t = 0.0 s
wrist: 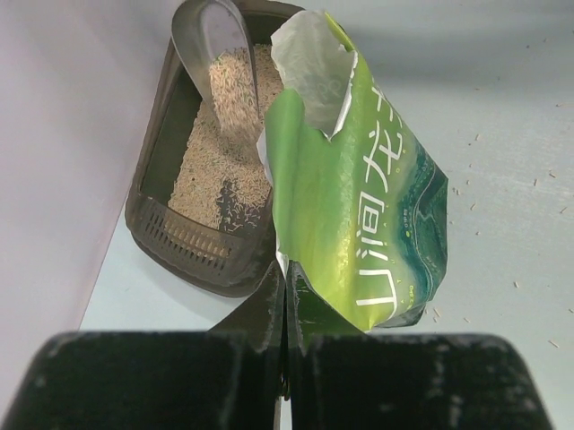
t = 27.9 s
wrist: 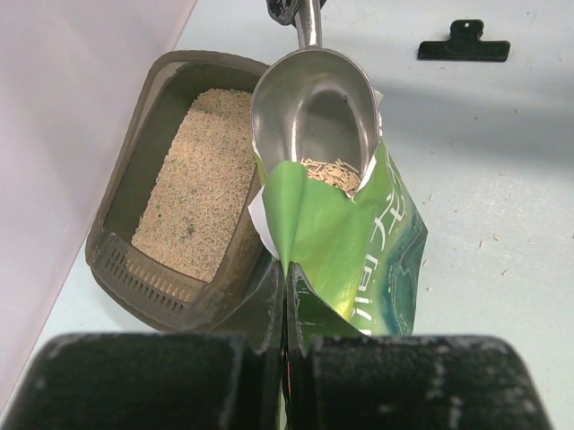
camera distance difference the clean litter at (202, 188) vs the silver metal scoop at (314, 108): 0.301 metres
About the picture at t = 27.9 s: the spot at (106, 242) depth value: 0.471 metres
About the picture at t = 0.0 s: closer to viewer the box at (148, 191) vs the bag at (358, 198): the bag
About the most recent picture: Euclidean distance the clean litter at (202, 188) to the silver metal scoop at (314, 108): 0.335 metres
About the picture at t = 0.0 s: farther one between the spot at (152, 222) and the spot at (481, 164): the spot at (152, 222)
